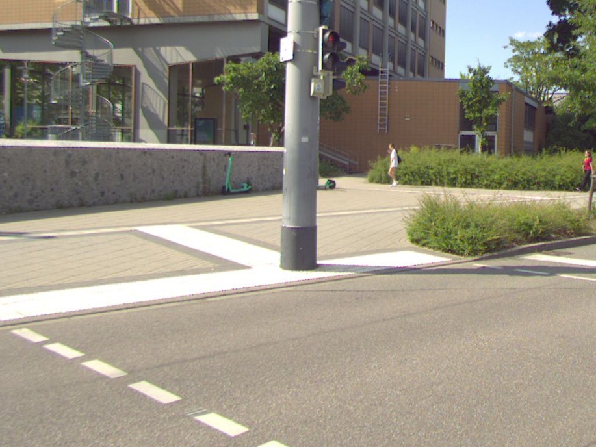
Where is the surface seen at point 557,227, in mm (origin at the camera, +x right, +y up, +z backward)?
(5113, -98, -12196)

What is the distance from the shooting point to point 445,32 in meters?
69.4

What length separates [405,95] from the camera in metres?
33.7

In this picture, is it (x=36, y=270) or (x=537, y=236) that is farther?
(x=537, y=236)

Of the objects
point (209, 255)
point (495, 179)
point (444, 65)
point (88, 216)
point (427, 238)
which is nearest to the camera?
point (209, 255)

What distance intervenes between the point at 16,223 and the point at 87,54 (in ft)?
81.3

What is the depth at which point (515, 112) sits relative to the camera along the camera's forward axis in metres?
33.9

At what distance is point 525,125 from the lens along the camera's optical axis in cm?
3900

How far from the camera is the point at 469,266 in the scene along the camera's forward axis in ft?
29.6

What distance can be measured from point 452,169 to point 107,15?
64.2 feet

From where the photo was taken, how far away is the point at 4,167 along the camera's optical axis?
13411mm

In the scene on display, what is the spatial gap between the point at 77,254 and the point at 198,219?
12.3 ft

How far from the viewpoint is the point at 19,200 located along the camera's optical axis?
540 inches

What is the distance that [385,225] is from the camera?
1274 cm

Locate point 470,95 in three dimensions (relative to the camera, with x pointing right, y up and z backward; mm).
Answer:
(7634, 5428, -27431)

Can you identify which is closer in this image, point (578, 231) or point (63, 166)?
point (578, 231)

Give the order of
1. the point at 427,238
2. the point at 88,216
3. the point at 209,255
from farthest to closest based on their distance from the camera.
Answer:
the point at 88,216 → the point at 427,238 → the point at 209,255

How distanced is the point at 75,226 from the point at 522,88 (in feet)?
99.1

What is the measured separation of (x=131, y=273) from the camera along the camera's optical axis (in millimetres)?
8450

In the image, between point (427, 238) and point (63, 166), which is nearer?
point (427, 238)

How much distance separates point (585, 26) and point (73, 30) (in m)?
26.4

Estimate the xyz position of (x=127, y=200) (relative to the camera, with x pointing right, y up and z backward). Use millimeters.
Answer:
(-3937, 562, -15896)

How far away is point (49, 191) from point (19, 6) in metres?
28.5
